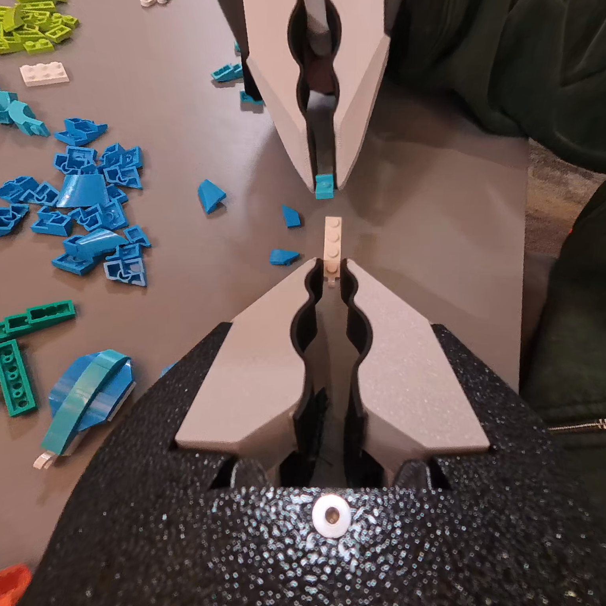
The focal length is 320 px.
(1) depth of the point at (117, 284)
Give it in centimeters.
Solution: 16.6 centimetres
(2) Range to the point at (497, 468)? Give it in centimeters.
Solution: 5.8 centimetres
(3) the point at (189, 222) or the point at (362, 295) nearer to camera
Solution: The point at (362, 295)
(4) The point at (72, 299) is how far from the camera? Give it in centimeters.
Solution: 16.1 centimetres
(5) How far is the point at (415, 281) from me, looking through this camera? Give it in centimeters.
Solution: 18.3 centimetres
